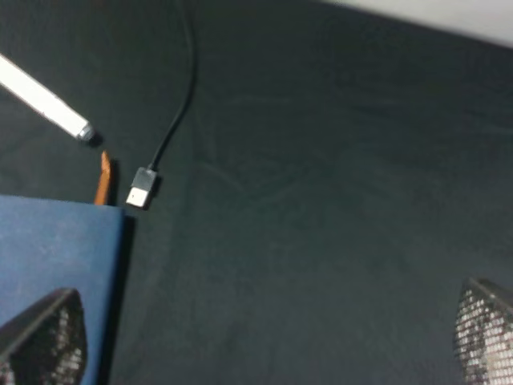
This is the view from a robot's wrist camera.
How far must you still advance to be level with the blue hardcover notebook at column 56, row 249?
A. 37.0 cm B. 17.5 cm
B
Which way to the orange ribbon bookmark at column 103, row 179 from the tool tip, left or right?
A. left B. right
A
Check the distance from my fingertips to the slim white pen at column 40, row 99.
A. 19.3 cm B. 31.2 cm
B
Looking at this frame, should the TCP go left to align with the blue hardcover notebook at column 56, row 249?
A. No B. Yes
B
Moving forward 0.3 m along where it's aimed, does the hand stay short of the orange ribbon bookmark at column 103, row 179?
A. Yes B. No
B
